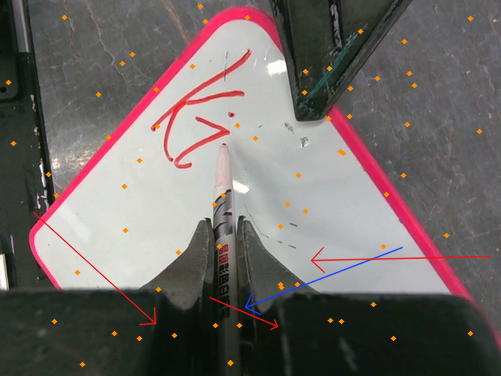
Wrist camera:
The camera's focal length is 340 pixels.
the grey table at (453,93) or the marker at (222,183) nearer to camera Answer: The marker.
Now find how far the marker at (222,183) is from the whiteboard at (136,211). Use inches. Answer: 4.2 inches.
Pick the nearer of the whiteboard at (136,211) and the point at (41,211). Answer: The whiteboard at (136,211).
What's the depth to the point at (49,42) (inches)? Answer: 14.1 inches.
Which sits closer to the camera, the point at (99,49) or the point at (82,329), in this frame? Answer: The point at (82,329).
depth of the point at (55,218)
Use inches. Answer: 11.0 inches.
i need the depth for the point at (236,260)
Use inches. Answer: 3.9 inches.
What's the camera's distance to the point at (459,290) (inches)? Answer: 6.6 inches.
